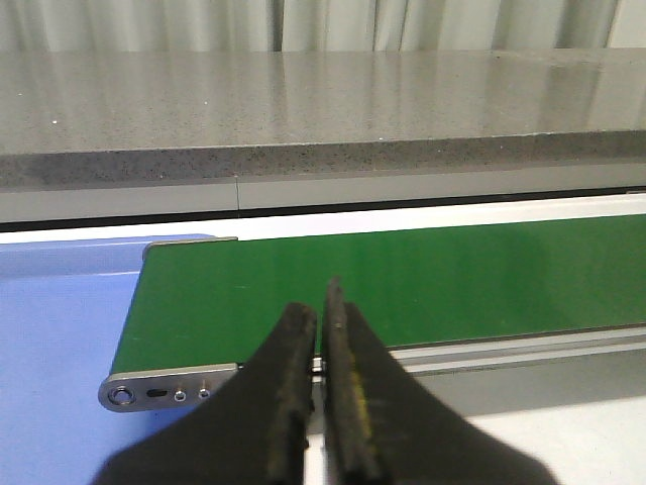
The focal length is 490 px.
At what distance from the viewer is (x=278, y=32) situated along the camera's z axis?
1.128 meters

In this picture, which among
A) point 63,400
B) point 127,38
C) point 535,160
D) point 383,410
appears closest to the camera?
point 383,410

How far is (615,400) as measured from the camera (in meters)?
0.376

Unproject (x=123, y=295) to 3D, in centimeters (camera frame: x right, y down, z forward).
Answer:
(-18.7, 7.1, 46.6)

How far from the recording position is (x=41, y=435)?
332 millimetres

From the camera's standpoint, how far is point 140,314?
349mm

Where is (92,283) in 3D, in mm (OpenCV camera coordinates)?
(-224, 61, 482)

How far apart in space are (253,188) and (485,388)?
342mm

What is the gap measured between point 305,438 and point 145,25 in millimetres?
1155

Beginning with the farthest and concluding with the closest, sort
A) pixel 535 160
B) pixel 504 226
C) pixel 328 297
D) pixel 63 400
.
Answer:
pixel 535 160 → pixel 504 226 → pixel 63 400 → pixel 328 297

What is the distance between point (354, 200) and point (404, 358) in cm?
32.6

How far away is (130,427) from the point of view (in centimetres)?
34.1

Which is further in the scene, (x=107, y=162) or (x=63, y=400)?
(x=107, y=162)

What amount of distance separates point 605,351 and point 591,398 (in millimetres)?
62

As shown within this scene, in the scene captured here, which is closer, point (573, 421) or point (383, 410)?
point (383, 410)

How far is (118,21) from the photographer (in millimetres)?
1061

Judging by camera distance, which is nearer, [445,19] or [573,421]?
[573,421]

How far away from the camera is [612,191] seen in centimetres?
69.2

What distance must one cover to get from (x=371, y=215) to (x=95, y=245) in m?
0.314

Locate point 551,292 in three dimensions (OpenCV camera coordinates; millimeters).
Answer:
(172, 55, 377)

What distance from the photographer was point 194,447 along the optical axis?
63 mm

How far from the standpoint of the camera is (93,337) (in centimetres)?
41.5

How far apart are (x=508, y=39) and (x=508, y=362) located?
1088 millimetres
